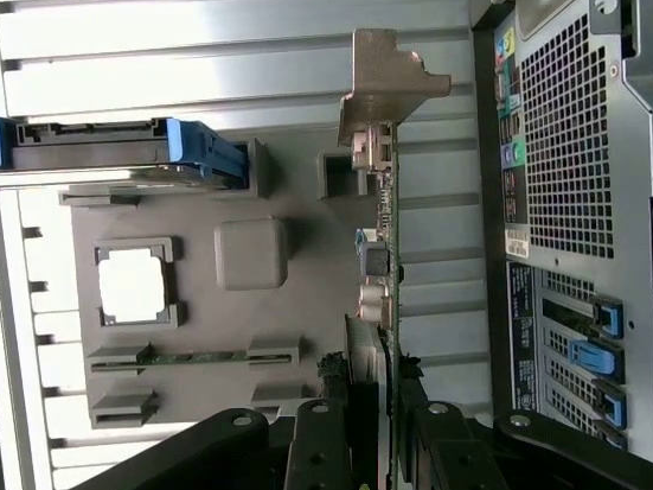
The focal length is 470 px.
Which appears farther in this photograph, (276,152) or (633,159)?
(276,152)

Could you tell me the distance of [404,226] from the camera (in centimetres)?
34.0

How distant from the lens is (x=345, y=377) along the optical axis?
5.40 inches

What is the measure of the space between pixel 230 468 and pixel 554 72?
0.243 metres

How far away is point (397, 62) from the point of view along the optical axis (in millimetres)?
115

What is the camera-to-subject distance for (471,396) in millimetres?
348

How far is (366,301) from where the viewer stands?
0.153m

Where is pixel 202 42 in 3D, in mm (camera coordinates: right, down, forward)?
(-89, -145, 334)

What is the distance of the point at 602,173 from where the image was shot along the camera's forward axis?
201 mm

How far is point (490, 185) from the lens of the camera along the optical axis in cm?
32.1

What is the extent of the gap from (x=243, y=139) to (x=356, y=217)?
0.314 feet

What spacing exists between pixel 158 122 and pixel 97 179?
0.119ft

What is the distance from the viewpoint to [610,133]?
192 millimetres

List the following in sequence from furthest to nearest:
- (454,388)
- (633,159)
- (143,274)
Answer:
1. (454,388)
2. (143,274)
3. (633,159)

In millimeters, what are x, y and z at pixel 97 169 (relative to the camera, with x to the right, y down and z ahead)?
(-90, -30, 187)

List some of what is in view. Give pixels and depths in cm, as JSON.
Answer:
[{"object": "gpu", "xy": [383, 258], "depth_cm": 14.8}]

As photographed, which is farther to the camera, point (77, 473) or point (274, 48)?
point (77, 473)

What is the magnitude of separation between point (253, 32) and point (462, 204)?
0.195 meters
